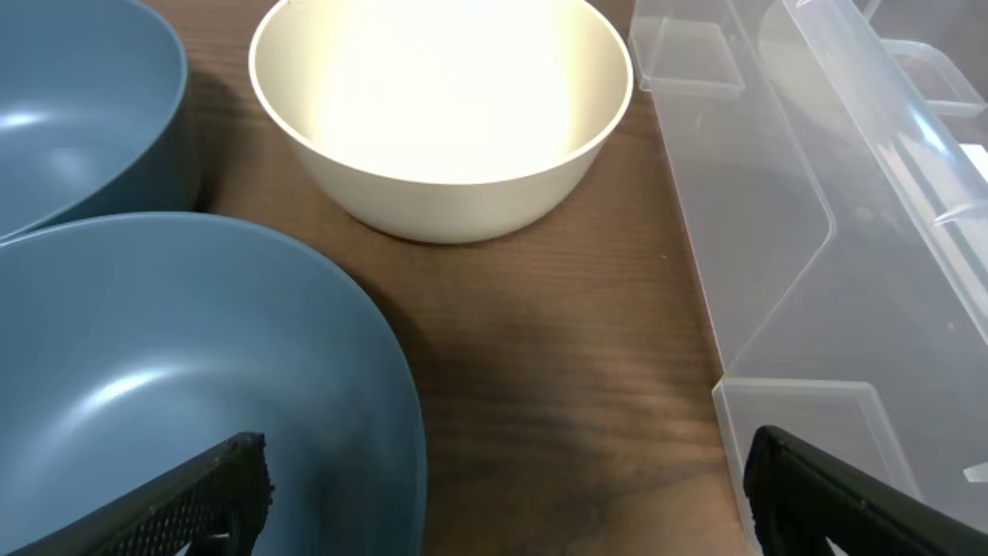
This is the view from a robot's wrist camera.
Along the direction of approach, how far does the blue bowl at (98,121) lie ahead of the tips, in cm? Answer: Estimated 20.2 centimetres.
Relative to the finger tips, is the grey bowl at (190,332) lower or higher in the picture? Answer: In the picture, the grey bowl at (190,332) appears higher than the finger tips.
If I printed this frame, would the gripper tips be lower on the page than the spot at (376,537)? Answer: No.
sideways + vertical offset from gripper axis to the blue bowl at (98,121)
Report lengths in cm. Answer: 21.2 centimetres left and 3.2 centimetres up.
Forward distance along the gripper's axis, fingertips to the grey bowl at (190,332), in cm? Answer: I'd say 9.3 centimetres.
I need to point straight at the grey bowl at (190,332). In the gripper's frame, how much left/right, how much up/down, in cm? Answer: It's 11.8 centimetres left and 3.1 centimetres down in the gripper's frame.
